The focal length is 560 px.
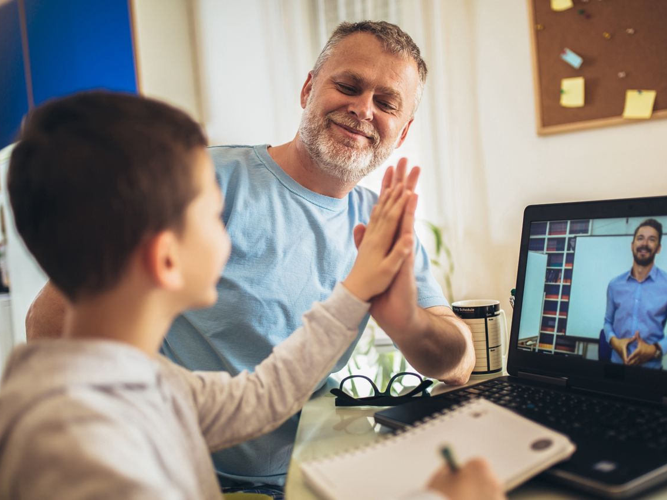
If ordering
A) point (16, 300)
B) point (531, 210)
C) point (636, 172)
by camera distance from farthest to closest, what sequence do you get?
1. point (16, 300)
2. point (636, 172)
3. point (531, 210)

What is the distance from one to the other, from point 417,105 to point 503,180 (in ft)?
2.94

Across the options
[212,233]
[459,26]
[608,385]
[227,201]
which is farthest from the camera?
[459,26]

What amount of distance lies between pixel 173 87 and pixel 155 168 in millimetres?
2646

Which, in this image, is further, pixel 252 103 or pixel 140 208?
pixel 252 103

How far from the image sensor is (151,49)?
2.90 m

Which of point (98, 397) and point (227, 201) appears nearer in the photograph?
point (98, 397)

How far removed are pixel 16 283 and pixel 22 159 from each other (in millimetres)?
2554

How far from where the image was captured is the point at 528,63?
2.08 metres

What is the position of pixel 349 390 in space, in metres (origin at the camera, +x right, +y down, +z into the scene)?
(0.03, 0.28, 1.10)

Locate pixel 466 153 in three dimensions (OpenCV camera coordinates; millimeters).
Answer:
(541, -395, 2277)

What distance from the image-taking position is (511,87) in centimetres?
213

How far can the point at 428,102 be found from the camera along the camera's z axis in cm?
234

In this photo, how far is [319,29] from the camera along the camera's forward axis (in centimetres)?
268

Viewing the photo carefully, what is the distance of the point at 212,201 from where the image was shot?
644 mm

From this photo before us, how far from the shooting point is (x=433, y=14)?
228 centimetres

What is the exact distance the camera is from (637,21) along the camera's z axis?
5.89 ft

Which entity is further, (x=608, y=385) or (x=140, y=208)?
(x=608, y=385)

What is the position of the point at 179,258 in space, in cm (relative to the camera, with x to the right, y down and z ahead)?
(-16, 1, 60)

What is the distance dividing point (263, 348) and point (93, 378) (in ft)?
2.07

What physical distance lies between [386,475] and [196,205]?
0.35m

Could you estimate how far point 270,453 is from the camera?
1064 mm

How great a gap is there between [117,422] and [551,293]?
698 millimetres
